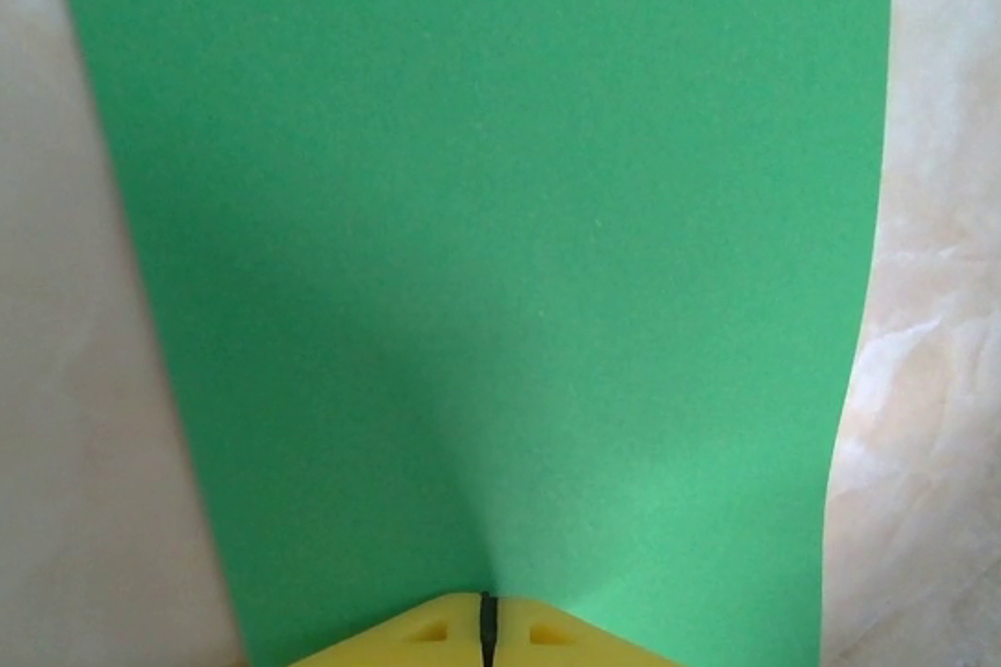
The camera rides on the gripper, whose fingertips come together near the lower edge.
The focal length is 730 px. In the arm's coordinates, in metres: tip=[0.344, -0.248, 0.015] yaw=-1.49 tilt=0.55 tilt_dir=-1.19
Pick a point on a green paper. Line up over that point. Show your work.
Green paper: at (501, 206)
Where the gripper would land: (481, 626)
Error right in the image ≈ 0.001 m
Error up in the image ≈ 0.054 m
Image right, in the arm's axes = (cos(yaw), sin(yaw)) = (cos(-1.49), sin(-1.49)) = (0.081, -0.997)
Image up, in the arm's axes = (-sin(yaw), cos(yaw)) = (0.997, 0.081)
Move = error right · image right + error up · image up = 0.001 · (0.081, -0.997) + 0.054 · (0.997, 0.081) = (0.054, 0.003) m
Goal = tip + move = (0.344, -0.248) + (0.054, 0.003) = (0.398, -0.245) m
Distance to move = √(0.054² + 0.003²) = 0.054 m
Lined up before the move (within 0.02 m)? 0.054 ≥ 0.02, so no
